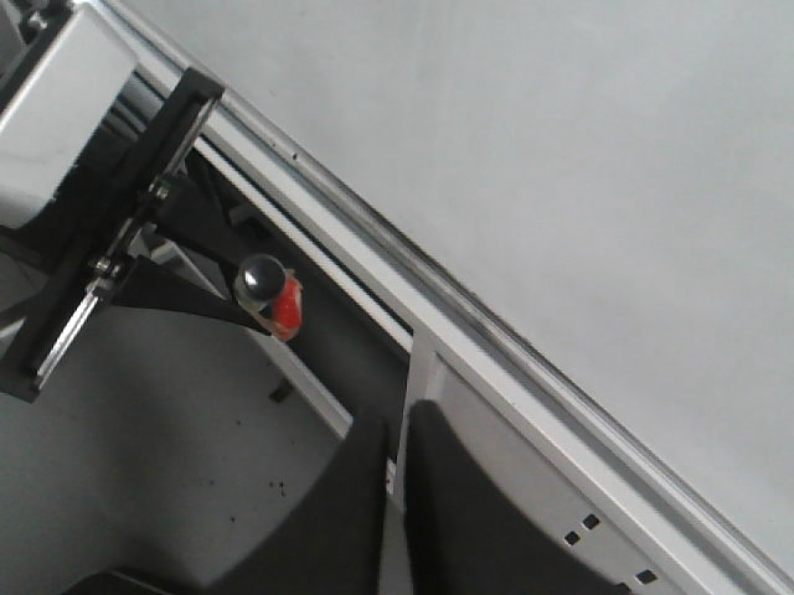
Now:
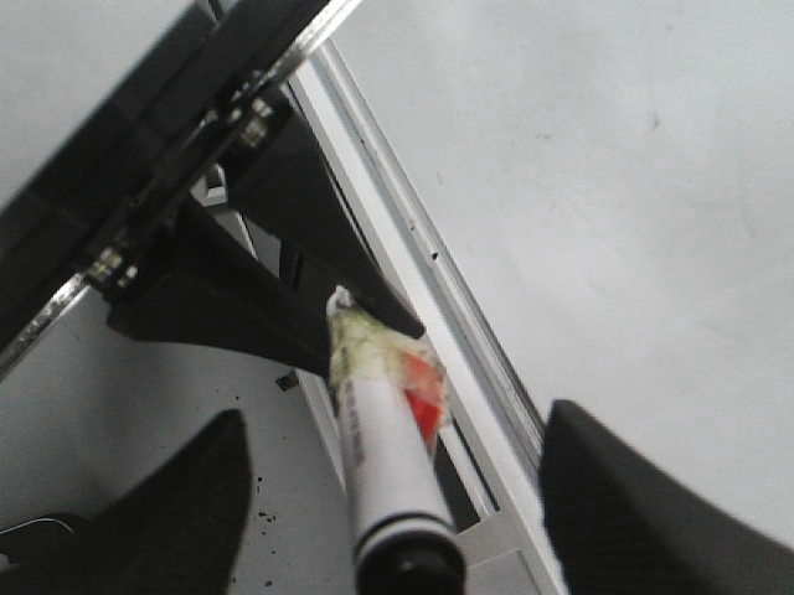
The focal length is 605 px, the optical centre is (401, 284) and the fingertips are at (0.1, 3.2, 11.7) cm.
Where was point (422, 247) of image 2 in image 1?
[284, 155]
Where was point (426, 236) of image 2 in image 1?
[284, 144]
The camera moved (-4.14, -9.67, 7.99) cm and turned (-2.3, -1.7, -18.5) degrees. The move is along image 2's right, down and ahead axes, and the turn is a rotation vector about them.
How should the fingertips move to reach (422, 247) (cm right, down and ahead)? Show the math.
In image 1: (284, 155)
Lens distortion: small
Corrected for the turn = (284, 155) rotated by (2.3, 1.7, 18.5) degrees = (352, 102)
Disparity in y = 102 − 247 = -145 px
Pixels from centre = 102 − 284 = -182 px
Depth = (focal length × move down − pixels from centre × move ahead) / disparity = (605 × (-9.67) − (-182) × 7.99) / (-145) = (-5850.35 − (-1454.18)) / (-145) = -4396.17 / (-145) = 30.3 cm
Right of the camera = (x − centre x) × depth / focal length = (422 − 401) × 30.3 / 605 = 1.1 cm
Down from the camera = (y − centre y) × depth / focal length = (247 − 284) × 30.3 / 605 = -1.9 cm
From the fingertips = (right, down, depth) − fingertips = (1.1, -1.9, 30.3) − (0.1, 3.2, 11.7) = (1.0, -5.1, 18.6) cm
Between the fingers? no
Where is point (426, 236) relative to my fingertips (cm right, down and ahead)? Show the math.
In image 1: (284, 144)
Lens distortion: small
Corrected for the turn = (284, 144) rotated by (2.3, 1.7, 18.5) degrees = (356, 92)
Disparity in y = 92 − 236 = -144 px
Pixels from centre = 92 − 284 = -192 px
Depth = (focal length × move down − pixels from centre × move ahead) / disparity = (605 × (-9.67) − (-192) × 7.99) / (-144) = (-5850.35 − (-1534.08)) / (-144) = -4316.27 / (-144) = 30.0 cm
Right of the camera = (x − centre x) × depth / focal length = (426 − 401) × 30.0 / 605 = 1.2 cm
Down from the camera = (y − centre y) × depth / focal length = (236 − 284) × 30.0 / 605 = -2.4 cm
From the fingertips = (right, down, depth) − fingertips = (1.2, -2.4, 30.0) − (0.1, 3.2, 11.7) = (1.1, -5.6, 18.3) cm
Between the fingers? no
